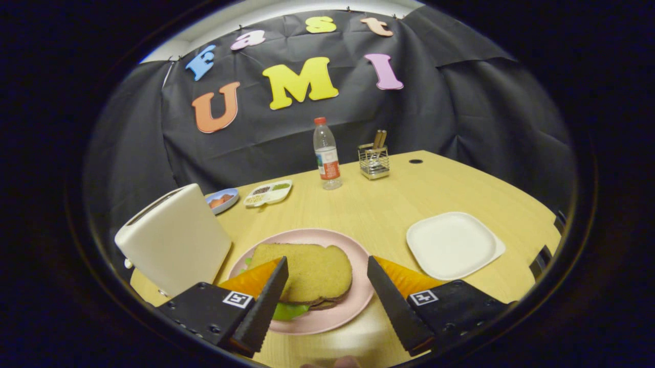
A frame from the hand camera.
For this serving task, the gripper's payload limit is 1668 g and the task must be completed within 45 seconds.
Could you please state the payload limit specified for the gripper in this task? The specified payload limit is 1668 g.
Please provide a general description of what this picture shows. The picture shows a fisheye view of a gripper positioned over a sandwich on a pink plate, on a pale wooden table with a white toaster, other dishes, a bottle and a wire utensil holder, in front of a black curtain bearing colourful letters.
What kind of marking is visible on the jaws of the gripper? Each jaw bears a square black-and-white fiducial marker.
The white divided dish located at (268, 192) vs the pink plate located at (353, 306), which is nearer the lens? The pink plate
